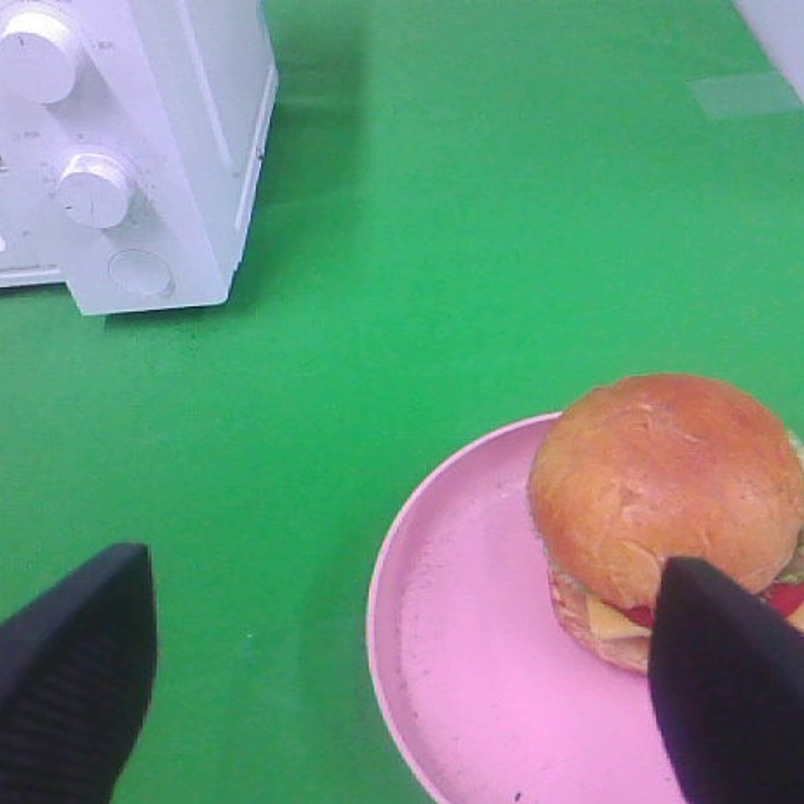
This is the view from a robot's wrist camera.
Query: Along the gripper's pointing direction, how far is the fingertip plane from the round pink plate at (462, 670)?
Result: 19.1 cm
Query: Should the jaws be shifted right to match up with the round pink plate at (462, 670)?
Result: yes
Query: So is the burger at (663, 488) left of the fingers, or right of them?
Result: right
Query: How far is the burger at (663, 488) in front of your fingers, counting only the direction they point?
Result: 16.0 cm
